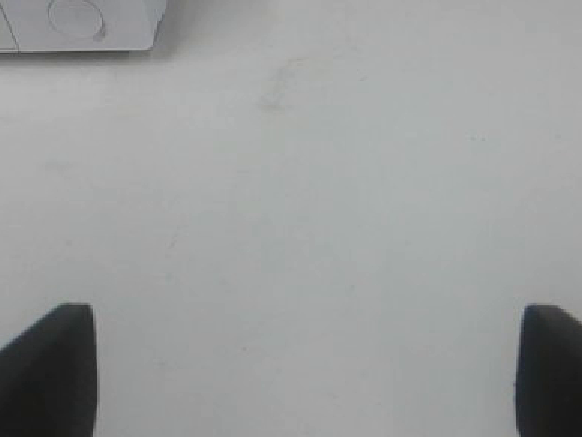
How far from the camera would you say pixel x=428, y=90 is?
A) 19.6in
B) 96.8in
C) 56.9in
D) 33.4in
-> A
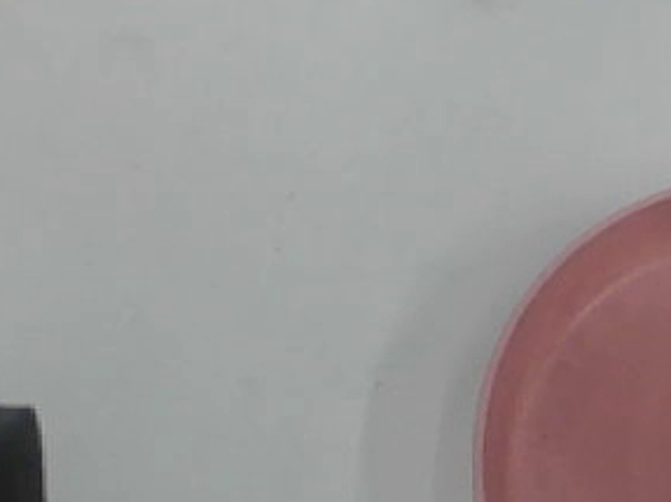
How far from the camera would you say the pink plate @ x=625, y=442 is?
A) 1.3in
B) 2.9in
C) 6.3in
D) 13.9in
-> D
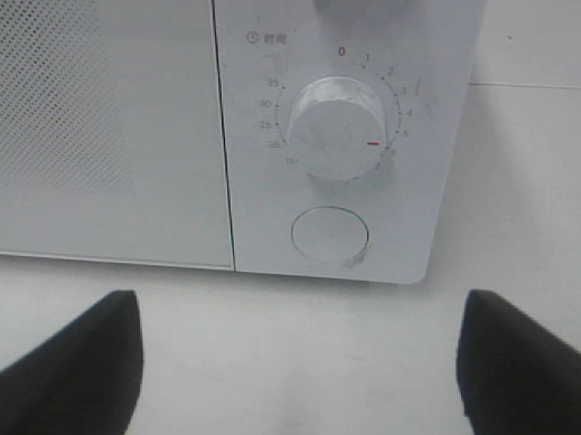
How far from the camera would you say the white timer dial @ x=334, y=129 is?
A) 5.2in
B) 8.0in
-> B
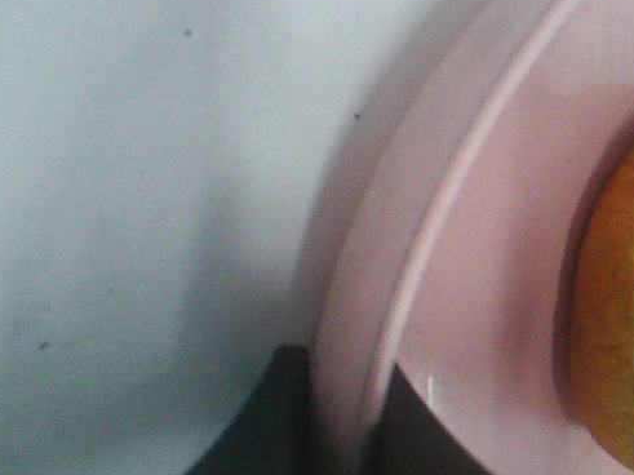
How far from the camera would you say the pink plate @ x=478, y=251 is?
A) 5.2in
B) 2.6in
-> A
